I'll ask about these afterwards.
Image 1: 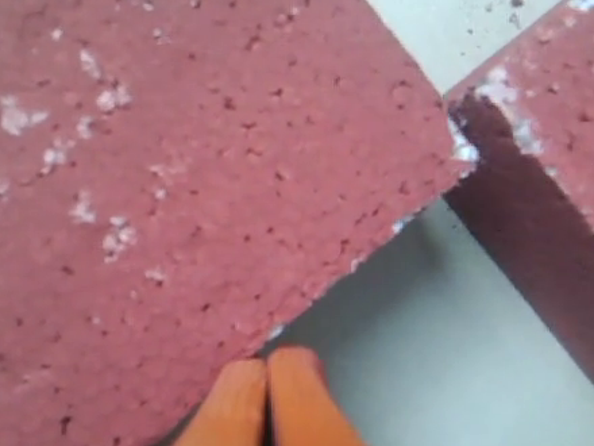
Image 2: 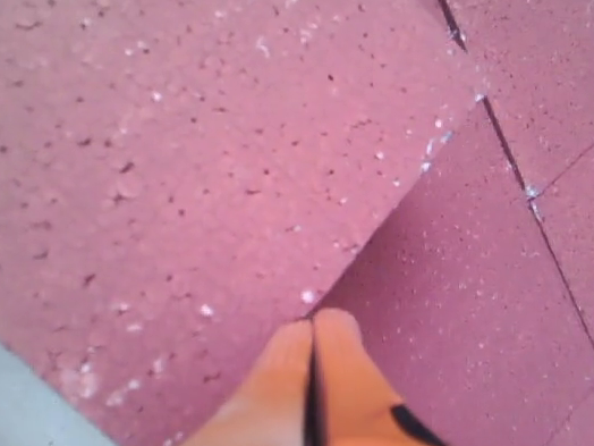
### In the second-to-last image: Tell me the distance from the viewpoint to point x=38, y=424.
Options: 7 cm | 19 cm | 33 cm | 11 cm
11 cm

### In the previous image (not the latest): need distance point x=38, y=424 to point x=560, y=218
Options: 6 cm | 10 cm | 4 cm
10 cm

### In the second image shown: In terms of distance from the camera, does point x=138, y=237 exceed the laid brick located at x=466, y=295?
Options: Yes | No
No

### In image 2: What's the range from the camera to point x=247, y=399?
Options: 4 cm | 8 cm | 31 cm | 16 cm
8 cm

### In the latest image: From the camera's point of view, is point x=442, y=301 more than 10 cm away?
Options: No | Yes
Yes

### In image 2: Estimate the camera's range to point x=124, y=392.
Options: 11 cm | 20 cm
11 cm

